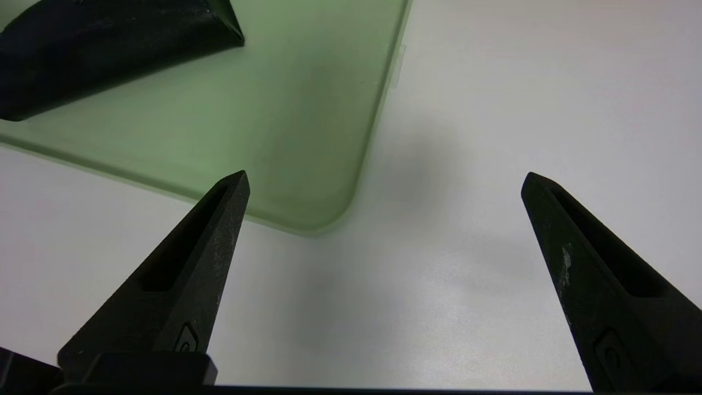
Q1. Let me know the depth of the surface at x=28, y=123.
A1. 264 millimetres or so.

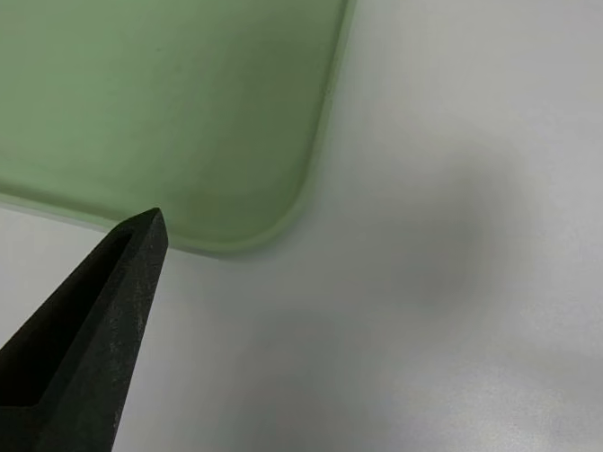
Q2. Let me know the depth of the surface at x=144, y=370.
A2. 227 millimetres or so.

